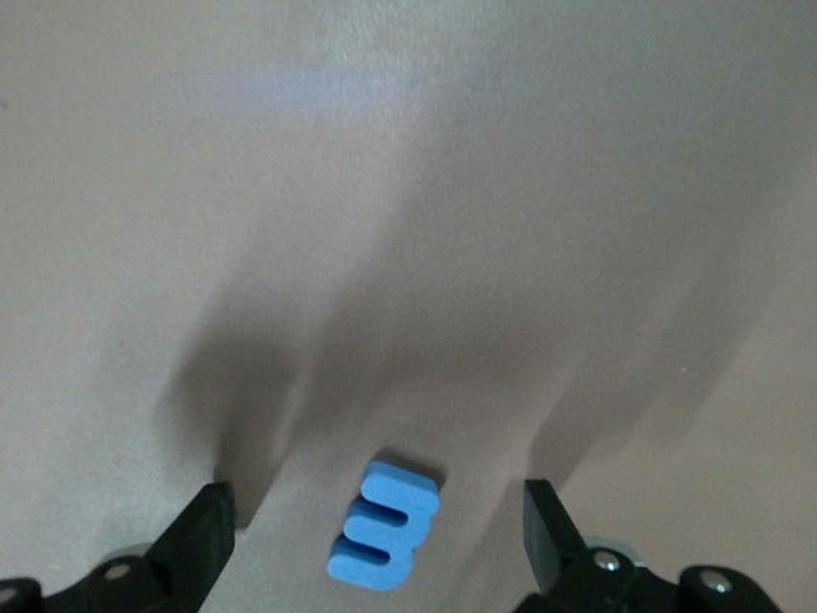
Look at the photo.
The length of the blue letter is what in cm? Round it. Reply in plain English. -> It's 4 centimetres long.
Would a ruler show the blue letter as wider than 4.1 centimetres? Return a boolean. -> False
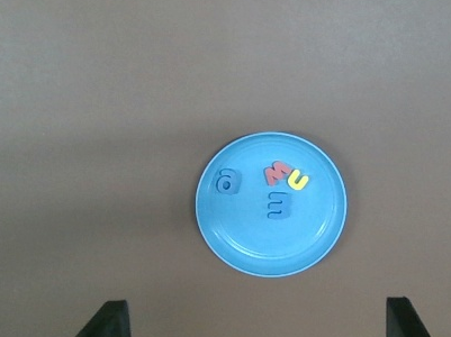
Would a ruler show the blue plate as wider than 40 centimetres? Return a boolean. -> False
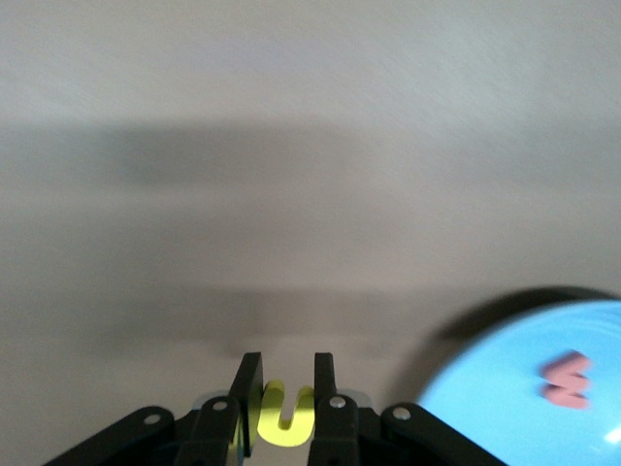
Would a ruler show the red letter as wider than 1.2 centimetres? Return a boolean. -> True
